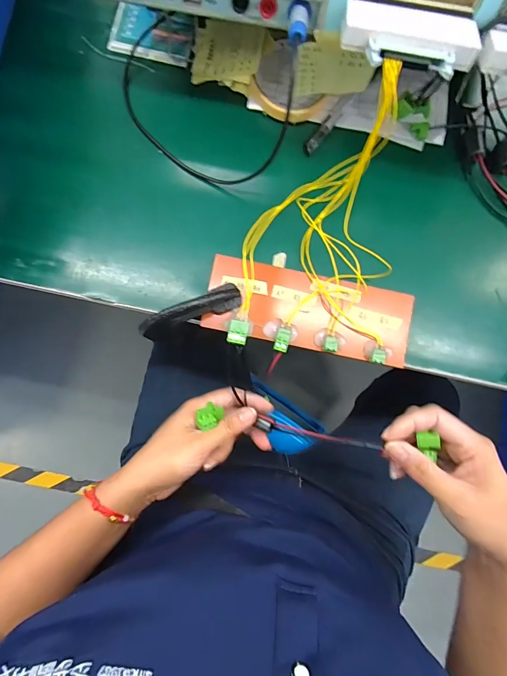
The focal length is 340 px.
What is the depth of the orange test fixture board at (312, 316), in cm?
33.0
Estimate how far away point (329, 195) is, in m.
0.236
